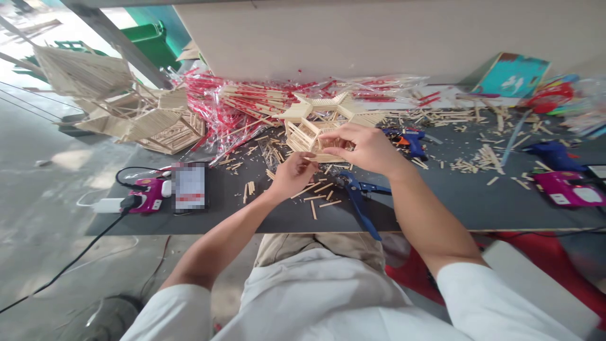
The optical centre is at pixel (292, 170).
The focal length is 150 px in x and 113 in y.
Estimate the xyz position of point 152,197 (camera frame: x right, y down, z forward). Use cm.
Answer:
(-31.3, 8.0, 33.2)

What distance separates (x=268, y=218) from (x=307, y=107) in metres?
0.34

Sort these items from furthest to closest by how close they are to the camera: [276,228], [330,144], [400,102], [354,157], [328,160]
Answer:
[400,102]
[328,160]
[276,228]
[330,144]
[354,157]

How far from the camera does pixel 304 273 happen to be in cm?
31.3

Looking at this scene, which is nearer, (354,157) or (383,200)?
(354,157)

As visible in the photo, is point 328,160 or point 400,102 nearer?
point 328,160

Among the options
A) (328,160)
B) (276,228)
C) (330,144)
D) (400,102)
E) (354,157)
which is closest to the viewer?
(354,157)

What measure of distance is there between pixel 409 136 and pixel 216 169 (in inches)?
20.71

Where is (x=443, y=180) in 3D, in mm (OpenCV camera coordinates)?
(373, 32, 370)

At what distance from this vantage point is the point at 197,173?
0.35 metres

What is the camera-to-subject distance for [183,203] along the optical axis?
13.69 inches

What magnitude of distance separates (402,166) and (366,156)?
0.180 ft

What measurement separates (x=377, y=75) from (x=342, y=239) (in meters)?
0.64

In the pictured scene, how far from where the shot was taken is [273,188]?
0.937ft

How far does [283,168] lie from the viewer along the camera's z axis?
283 mm

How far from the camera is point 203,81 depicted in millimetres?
511

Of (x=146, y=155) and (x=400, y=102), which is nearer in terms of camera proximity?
(x=146, y=155)

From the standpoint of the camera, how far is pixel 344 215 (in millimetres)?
331

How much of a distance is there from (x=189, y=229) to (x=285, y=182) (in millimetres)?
252

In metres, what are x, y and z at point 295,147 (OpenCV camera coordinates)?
(0.008, -0.086, 0.403)

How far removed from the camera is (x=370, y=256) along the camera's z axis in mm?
359

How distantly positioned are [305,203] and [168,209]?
316 millimetres

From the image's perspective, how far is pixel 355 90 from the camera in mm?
483
